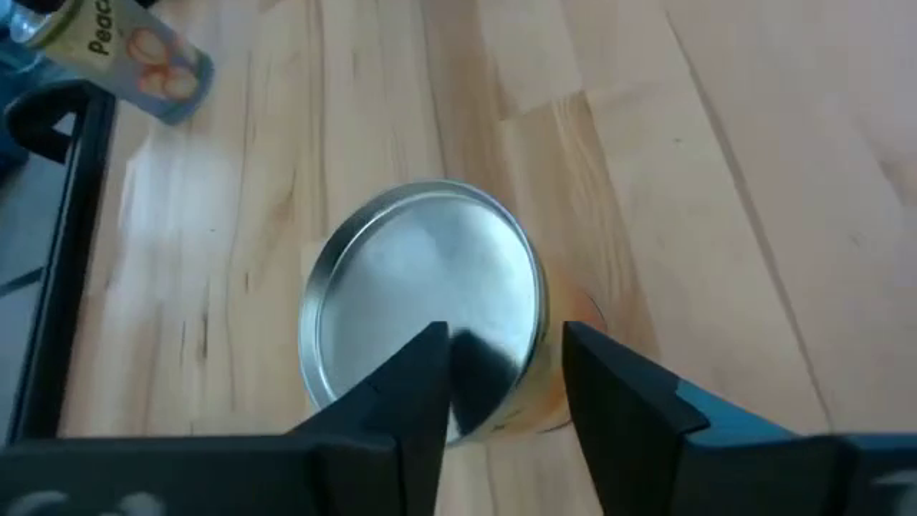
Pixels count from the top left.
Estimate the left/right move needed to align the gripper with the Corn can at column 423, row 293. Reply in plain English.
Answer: Close to 0.02 meters to the left.
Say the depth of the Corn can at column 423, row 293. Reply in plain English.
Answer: Depth: 0.10 meters.
